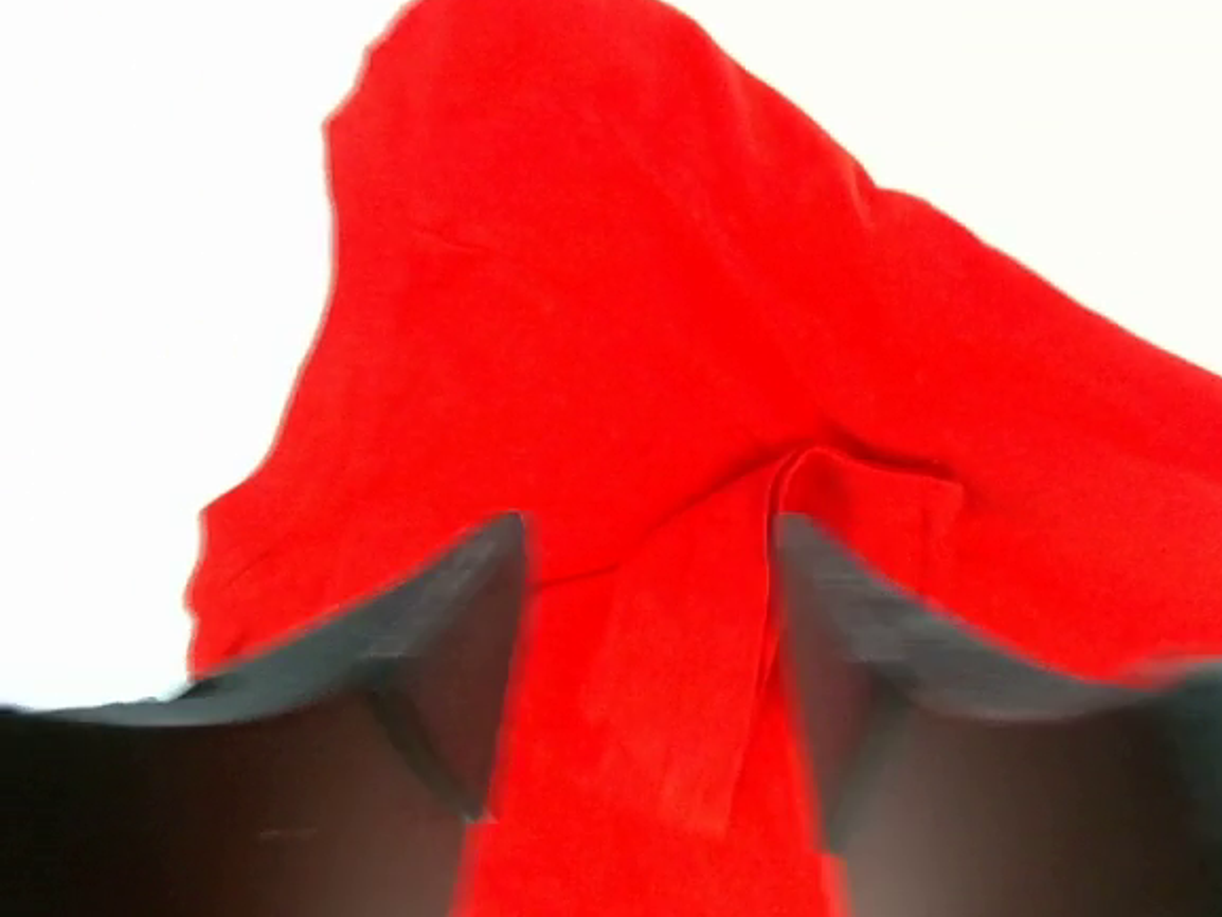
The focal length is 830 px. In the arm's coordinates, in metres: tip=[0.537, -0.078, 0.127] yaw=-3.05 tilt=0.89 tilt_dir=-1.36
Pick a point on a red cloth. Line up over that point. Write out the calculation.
Red cloth: pixel (638, 318)
Spot straight below the gripper: (711, 492)
Offset right in the picture ≈ -0.021 m
Offset up in the picture ≈ 0.050 m
Picture right, in the arm's axes = (cos(yaw), sin(yaw)) = (cos(-3.05), sin(-3.05)) = (-0.996, -0.091)
Picture up, in the arm's axes = (-sin(yaw), cos(yaw)) = (0.091, -0.996)
Move = offset right × picture right + offset up × picture up = -0.021 × (-0.996, -0.091) + 0.050 × (0.091, -0.996) = (0.025, -0.048) m
Target = tip + move = (0.537, -0.078) + (0.025, -0.048) = (0.562, -0.126) m
Distance to move = √(0.025² + (-0.048)²) = 0.054 m
Already lined up (within 0.02 m)? 0.054 ≥ 0.02, so no
